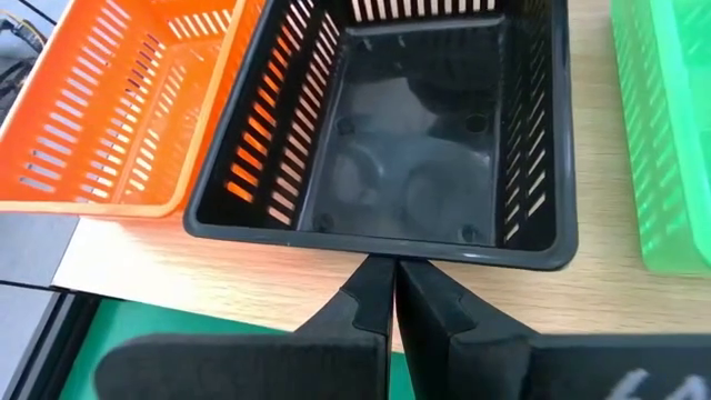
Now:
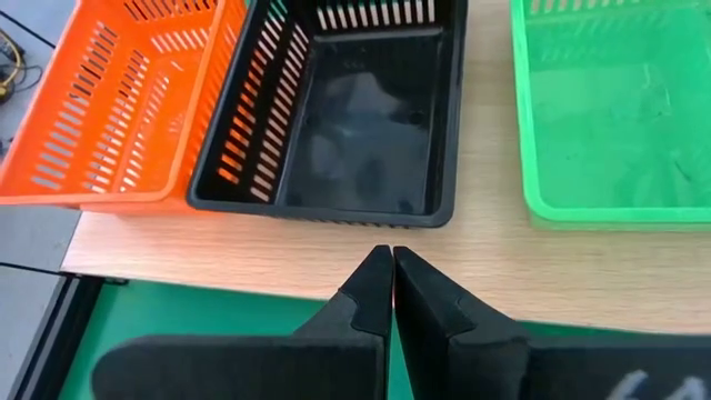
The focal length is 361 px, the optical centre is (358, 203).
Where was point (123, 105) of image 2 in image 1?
[133, 96]
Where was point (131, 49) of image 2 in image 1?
[144, 33]
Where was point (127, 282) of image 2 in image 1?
[128, 301]
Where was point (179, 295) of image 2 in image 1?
[187, 316]
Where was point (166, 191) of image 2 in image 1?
[171, 205]
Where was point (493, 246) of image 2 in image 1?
[590, 291]
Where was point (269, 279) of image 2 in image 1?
[295, 314]
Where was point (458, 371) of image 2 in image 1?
on the gripper
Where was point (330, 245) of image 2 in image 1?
hidden
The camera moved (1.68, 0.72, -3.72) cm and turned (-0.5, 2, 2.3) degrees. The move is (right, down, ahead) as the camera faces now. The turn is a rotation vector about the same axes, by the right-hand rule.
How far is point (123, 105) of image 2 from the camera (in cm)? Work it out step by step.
In image 1: (133, 96)
Lens distortion: small
Without the rotation = (133, 96) rotated by (0.5, -2, -2.3) degrees = (110, 100)
Parallax in x = 110 - 123 = -13 px
Pixels from centre = 110 - 358 = -248 px
Depth = (focal length * move right - pixels from centre * move ahead) / parallax = (361 * 1.68 - (-248) * (-3.72)) / (-13) = (606.48 - 922.56) / (-13) = -316.08 / (-13) = 24.3 cm
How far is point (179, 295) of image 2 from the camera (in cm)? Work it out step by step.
In image 1: (187, 316)
Lens distortion: small
Without the rotation = (187, 316) rotated by (0.5, -2, -2.3) degrees = (177, 322)
Parallax in y = 322 - 295 = 27 px
Pixels from centre = 322 - 203 = 119 px
Depth = (focal length * move down - pixels from centre * move ahead) / parallax = (361 * 0.72 - 119 * (-3.72)) / 27 = (259.92 - (-442.68)) / 27 = 702.6 / 27 = 26.0 cm
